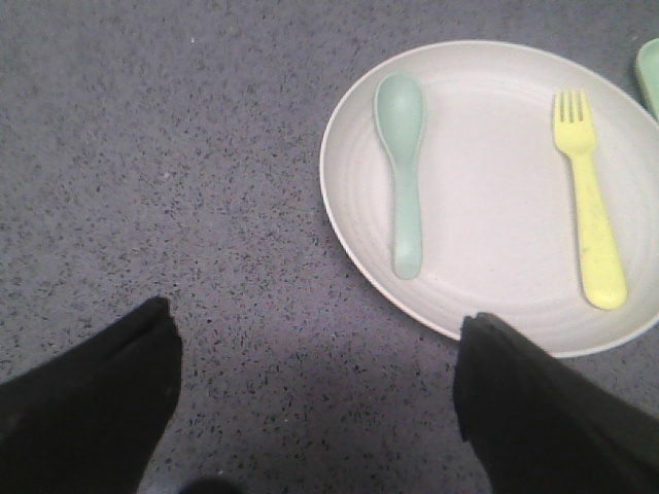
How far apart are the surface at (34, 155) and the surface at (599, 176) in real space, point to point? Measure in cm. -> 37.7 centimetres
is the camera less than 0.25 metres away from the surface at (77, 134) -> No
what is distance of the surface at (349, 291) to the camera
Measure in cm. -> 29.7 centimetres
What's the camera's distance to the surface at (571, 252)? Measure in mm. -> 313 millimetres
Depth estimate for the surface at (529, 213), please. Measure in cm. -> 32.6 centimetres
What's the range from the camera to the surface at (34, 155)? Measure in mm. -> 337 millimetres
